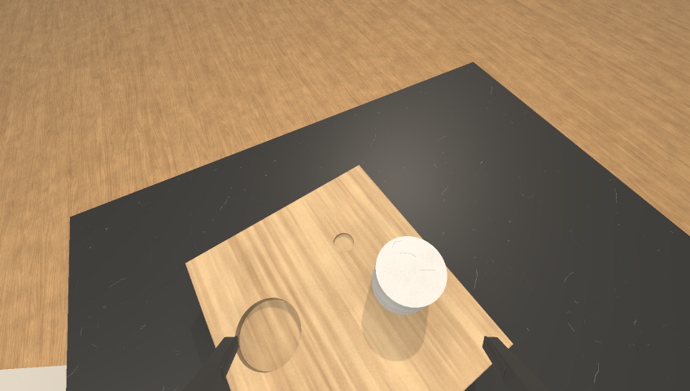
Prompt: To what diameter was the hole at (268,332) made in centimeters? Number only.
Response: 3.9

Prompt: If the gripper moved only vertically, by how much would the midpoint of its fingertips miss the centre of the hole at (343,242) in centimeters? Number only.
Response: 6.1

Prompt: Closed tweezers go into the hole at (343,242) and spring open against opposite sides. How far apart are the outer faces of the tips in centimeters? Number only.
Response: 1.4

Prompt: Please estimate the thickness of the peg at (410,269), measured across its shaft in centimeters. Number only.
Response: 3.7

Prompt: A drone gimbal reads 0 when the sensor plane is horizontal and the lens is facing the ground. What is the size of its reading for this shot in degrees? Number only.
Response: 30

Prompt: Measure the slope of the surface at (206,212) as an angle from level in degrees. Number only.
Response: 0

